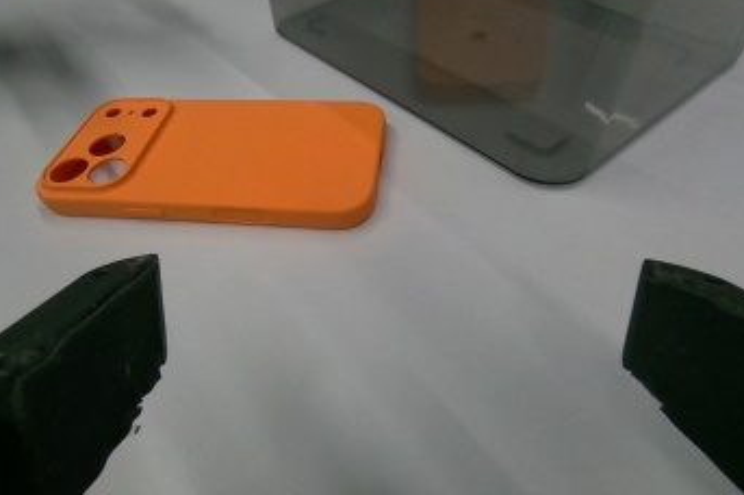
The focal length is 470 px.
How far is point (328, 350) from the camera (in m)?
0.155
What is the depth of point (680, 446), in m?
0.126
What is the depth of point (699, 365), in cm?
7.4
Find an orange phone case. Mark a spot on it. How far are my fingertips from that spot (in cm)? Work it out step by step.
Where the fingertips would meet: pixel (384, 261), depth ~ 11.2 cm
Orange phone case: pixel (207, 161), depth ~ 20.8 cm
Ahead = object depth - fingertip depth = 20.8 - 11.2 = 9.6 cm
Right of the fingertips ~ -7.0 cm
Down from the fingertips ~ -3.8 cm
Straight-line distance = sqrt(ahead**2 + right**2 + down**2) = sqrt(9.6**2 + (-7.0)**2 + (-3.8)**2) = 12.5 cm
